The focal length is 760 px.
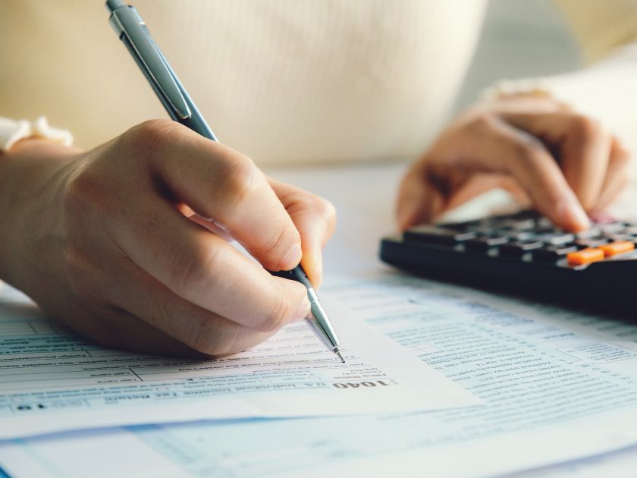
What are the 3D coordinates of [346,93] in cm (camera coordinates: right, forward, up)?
(3, 72, 14)

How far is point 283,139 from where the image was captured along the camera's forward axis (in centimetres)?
73

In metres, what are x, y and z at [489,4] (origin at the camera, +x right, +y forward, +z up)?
(0.32, 1.40, 0.43)

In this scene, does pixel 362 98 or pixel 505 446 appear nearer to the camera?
pixel 505 446

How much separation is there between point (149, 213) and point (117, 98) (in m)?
0.43

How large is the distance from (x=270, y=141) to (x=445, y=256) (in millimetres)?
360

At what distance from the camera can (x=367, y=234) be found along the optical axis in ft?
1.68

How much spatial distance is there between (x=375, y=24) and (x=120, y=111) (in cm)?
24

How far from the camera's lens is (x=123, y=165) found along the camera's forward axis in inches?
10.3

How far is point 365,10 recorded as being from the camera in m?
0.67

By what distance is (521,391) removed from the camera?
250 millimetres

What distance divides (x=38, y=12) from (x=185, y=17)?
0.12 meters

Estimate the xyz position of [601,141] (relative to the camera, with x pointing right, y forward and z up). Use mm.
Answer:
(180, 480, 62)

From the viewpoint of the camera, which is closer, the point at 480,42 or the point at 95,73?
the point at 95,73

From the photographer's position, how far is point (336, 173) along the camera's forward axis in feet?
2.38

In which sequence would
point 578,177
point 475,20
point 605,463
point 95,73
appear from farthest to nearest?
point 475,20
point 95,73
point 578,177
point 605,463

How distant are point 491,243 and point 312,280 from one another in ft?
0.45

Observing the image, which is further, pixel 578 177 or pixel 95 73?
pixel 95 73

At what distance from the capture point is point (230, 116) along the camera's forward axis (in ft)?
2.27

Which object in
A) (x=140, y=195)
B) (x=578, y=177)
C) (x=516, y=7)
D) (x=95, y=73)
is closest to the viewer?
(x=140, y=195)

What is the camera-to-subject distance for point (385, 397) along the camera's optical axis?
0.80 ft

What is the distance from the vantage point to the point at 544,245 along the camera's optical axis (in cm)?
38

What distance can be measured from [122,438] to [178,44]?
461mm
